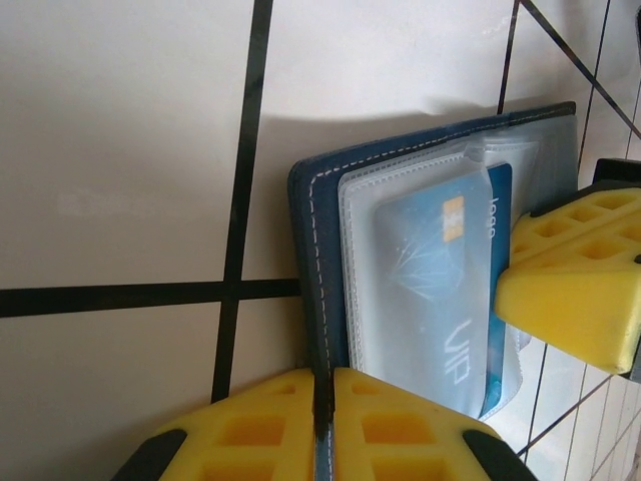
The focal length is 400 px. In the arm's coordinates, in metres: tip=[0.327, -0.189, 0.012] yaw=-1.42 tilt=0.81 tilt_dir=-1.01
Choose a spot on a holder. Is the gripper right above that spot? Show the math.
Holder: at (312, 200)
Spot straight below the gripper: (314, 381)
Gap right in the image ≈ -0.008 m
Gap up in the image ≈ 0.045 m
Image right, in the arm's axes = (cos(yaw), sin(yaw)) = (cos(-1.42), sin(-1.42)) = (0.150, -0.989)
Image up, in the arm's axes = (-sin(yaw), cos(yaw)) = (0.989, 0.150)
Move = gap right * image right + gap up * image up = -0.008 * (0.150, -0.989) + 0.045 * (0.989, 0.150) = (0.043, 0.015) m
New position = tip + move = (0.327, -0.189) + (0.043, 0.015) = (0.370, -0.174) m
Distance to move = sqrt(0.043^2 + 0.015^2) = 0.046 m
Lined up (within 0.02 m)? 0.046 >= 0.02, so no
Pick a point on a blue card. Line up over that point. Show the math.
Blue card: at (499, 195)
Spot straight below the gripper: (314, 381)
Gap right in the image ≈ 0.063 m
Gap up in the image ≈ 0.043 m
Image right, in the arm's axes = (cos(yaw), sin(yaw)) = (cos(-1.42), sin(-1.42)) = (0.150, -0.989)
Image up, in the arm's axes = (-sin(yaw), cos(yaw)) = (0.989, 0.150)
Move = gap right * image right + gap up * image up = 0.063 * (0.150, -0.989) + 0.043 * (0.989, 0.150) = (0.052, -0.056) m
New position = tip + move = (0.327, -0.189) + (0.052, -0.056) = (0.379, -0.245) m
Distance to move = sqrt(0.052^2 + (-0.056)^2) = 0.076 m
Already lined up (within 0.02 m)? 0.076 >= 0.02, so no
